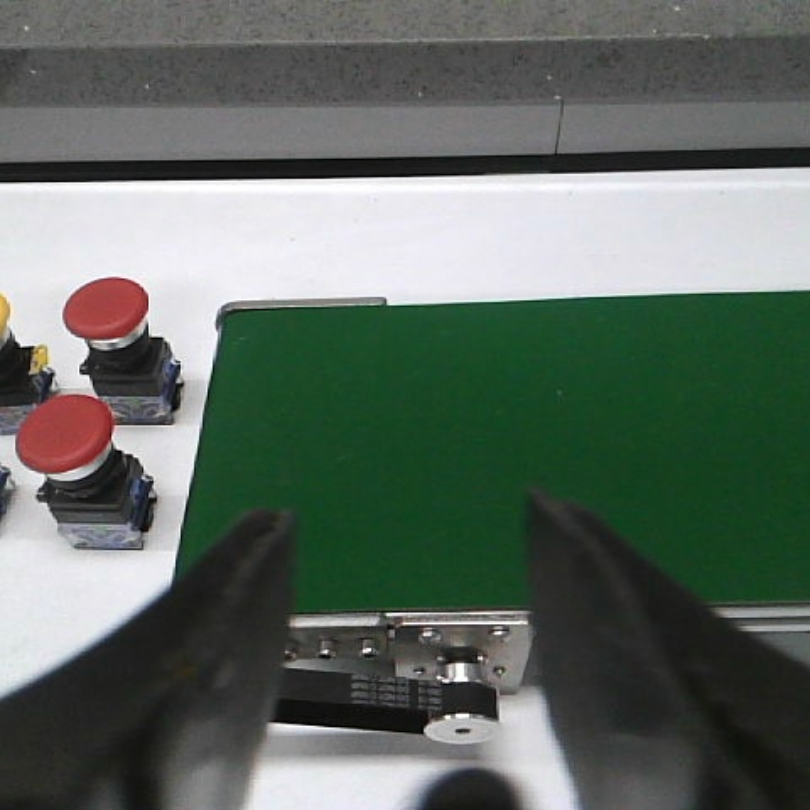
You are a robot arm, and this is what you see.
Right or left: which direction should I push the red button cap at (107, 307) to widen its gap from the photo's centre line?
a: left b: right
a: left
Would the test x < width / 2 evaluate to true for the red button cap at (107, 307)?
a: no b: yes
b: yes
